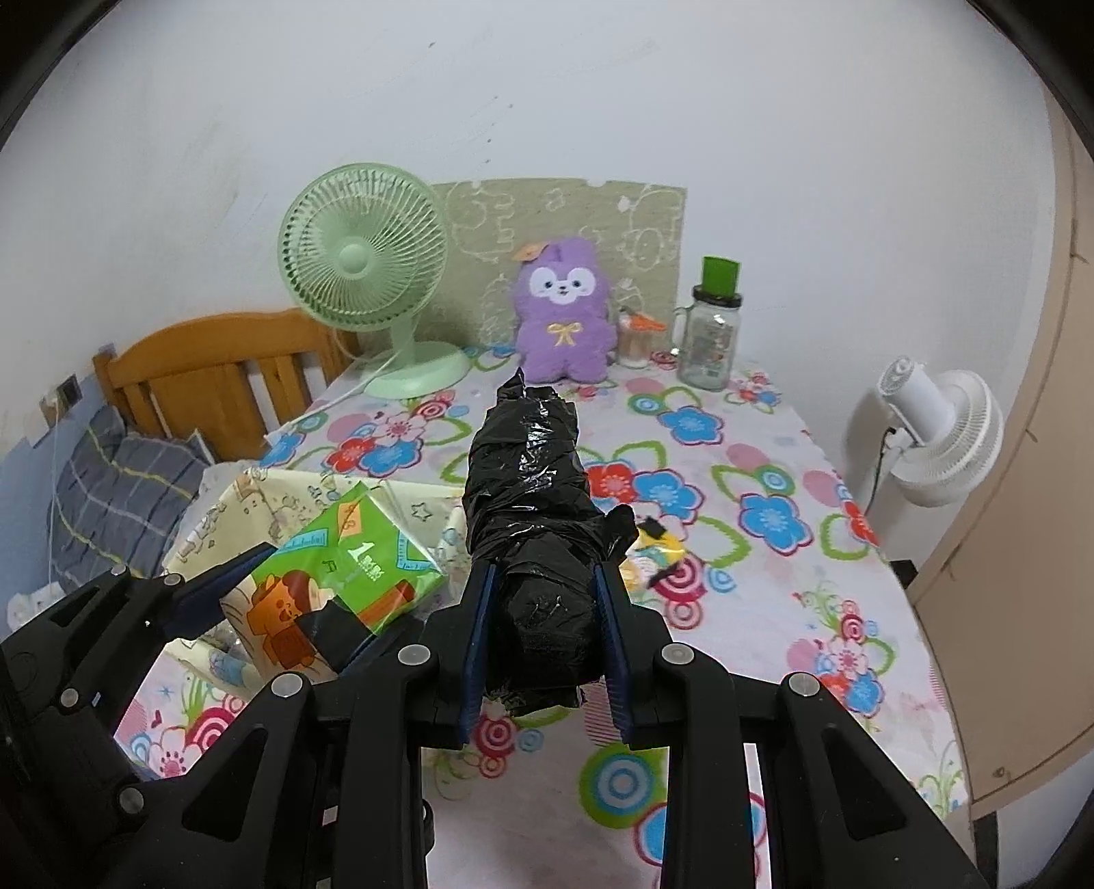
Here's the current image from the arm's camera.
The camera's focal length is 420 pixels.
farther from camera (the small yellow packet near <654, 548> vs the green desk fan near <366, 260>): the green desk fan
depth at the purple plush toy near <563, 319>: 53.9 cm
farthest of the flowered tablecloth near <753, 493> and the green lid near <719, 276>: the green lid
greater camera distance (the black plastic-wrapped roll near <530, 479>, the wooden chair near <206, 370>): the wooden chair
the purple plush toy near <563, 319> → the small yellow packet near <654, 548> length: 35.2 cm
width across the purple plush toy near <563, 319>: 12.7 cm
